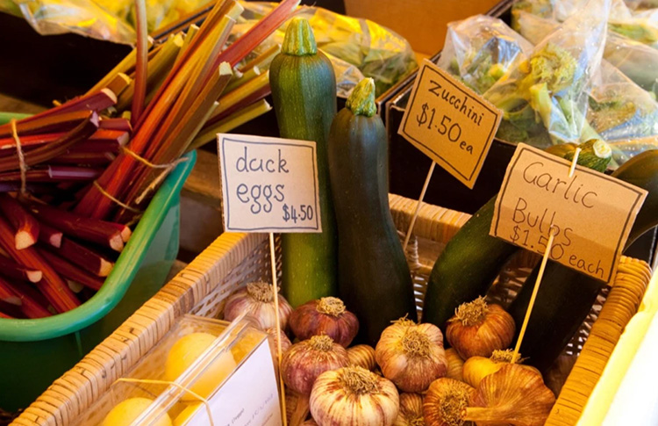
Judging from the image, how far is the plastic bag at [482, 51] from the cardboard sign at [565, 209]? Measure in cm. approximately 45.6 centimeters
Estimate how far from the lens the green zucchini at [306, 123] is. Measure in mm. approximately 875 millimeters
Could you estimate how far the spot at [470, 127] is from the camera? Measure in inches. approximately 33.2 inches
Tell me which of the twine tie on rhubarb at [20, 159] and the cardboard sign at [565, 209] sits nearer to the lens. the cardboard sign
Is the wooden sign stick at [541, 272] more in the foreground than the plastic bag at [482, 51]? yes
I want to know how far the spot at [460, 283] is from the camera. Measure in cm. approximately 85.5 centimeters
